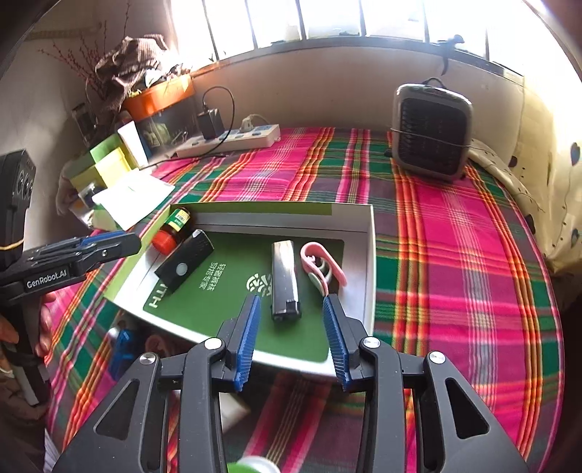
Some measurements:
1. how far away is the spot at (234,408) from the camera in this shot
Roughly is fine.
0.11 m
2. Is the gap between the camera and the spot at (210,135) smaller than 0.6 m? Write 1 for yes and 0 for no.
1
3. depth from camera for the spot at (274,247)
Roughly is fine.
0.21 m
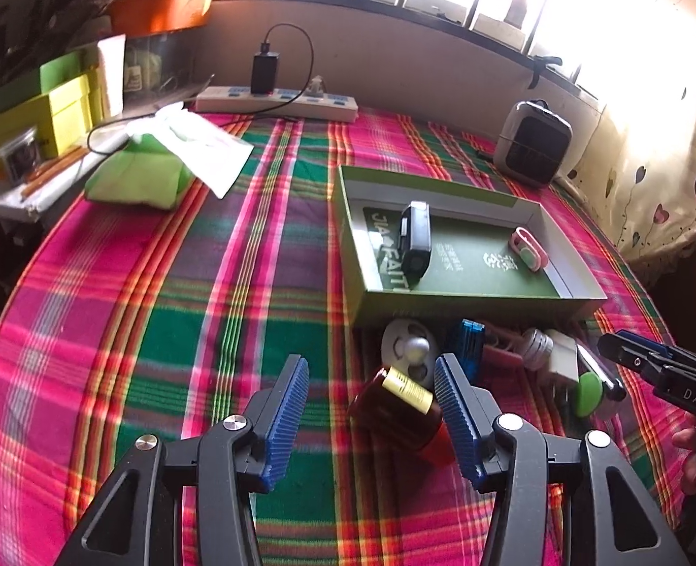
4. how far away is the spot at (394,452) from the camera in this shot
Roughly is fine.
0.14 m
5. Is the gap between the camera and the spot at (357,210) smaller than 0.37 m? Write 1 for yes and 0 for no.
1
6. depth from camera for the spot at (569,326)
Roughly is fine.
0.23 m
